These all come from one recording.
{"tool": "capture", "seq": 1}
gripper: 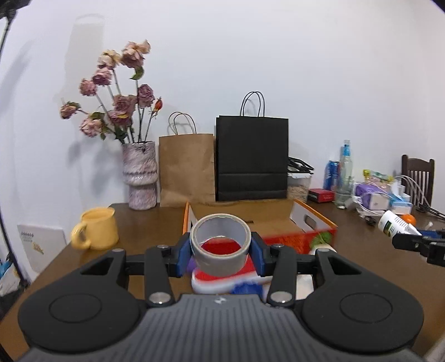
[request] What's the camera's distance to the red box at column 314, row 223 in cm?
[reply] 49.6 cm
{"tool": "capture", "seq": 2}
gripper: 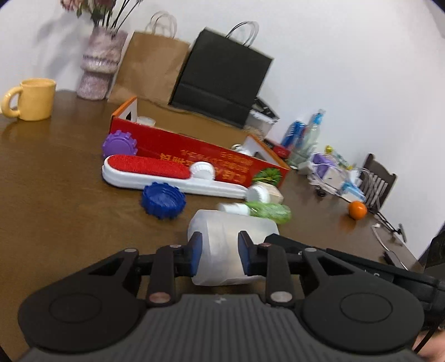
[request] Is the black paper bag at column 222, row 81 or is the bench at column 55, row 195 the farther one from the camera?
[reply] the black paper bag
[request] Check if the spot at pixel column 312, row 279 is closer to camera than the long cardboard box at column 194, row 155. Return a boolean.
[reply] true
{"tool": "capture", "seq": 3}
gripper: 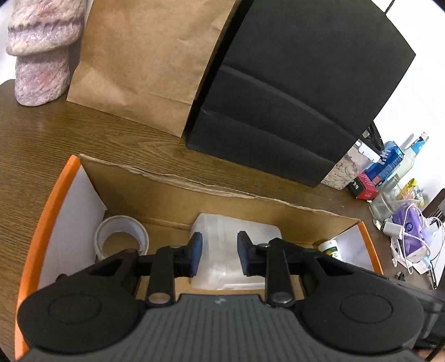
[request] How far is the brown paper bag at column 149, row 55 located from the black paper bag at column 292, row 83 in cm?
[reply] 18.7 cm
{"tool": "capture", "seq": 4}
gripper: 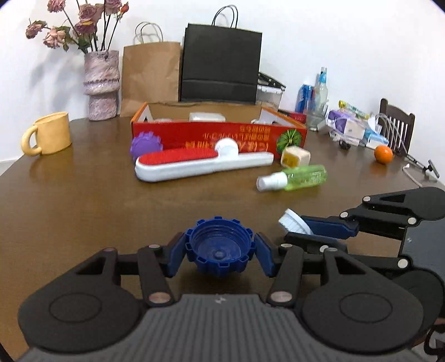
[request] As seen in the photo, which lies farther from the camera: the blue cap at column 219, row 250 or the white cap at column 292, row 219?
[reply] the white cap
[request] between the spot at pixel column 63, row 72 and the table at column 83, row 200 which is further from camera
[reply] the spot at pixel column 63, row 72
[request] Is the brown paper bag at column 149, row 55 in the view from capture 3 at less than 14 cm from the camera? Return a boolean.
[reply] false
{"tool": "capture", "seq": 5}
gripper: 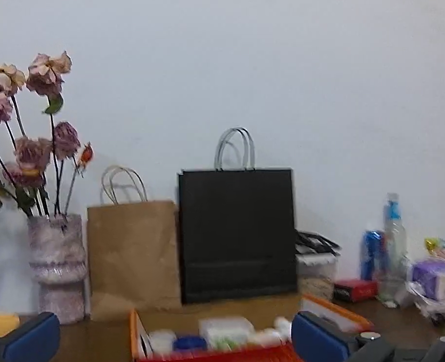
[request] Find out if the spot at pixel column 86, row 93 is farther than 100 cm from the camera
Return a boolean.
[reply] false
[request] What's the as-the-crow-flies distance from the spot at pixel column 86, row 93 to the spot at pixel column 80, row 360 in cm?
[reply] 63.6 cm
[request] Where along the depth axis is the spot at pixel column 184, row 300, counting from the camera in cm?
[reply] 76.1 cm
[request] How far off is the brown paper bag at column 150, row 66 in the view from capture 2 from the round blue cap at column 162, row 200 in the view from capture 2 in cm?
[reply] 54.1 cm
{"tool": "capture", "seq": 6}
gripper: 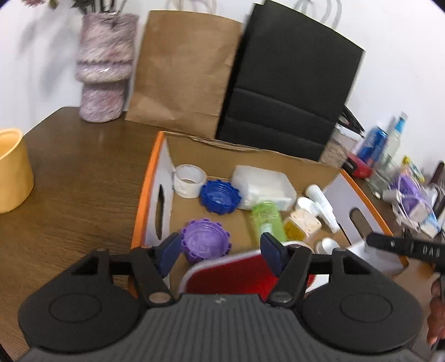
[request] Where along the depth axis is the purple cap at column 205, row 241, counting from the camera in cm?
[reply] 21.0 cm
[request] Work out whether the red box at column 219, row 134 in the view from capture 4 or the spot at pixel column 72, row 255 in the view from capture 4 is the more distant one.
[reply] the red box at column 219, row 134 in the view from capture 4
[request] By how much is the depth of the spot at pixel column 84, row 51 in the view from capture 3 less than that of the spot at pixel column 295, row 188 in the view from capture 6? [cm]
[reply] 14.1 cm
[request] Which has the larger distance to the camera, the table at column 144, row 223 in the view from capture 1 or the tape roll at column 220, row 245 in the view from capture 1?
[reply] the table
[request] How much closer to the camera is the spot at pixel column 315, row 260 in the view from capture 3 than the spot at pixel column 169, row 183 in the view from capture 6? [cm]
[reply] 17.0 cm
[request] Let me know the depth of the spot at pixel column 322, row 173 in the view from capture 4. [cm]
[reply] 31.4 cm
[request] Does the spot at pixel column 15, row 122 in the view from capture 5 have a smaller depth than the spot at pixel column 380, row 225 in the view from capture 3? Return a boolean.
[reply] false
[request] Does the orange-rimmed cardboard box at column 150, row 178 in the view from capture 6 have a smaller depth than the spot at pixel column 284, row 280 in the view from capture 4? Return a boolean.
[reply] false
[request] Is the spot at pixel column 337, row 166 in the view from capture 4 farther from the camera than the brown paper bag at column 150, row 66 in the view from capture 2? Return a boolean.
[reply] false
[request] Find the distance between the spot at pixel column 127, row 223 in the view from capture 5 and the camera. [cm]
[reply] 79.9 cm
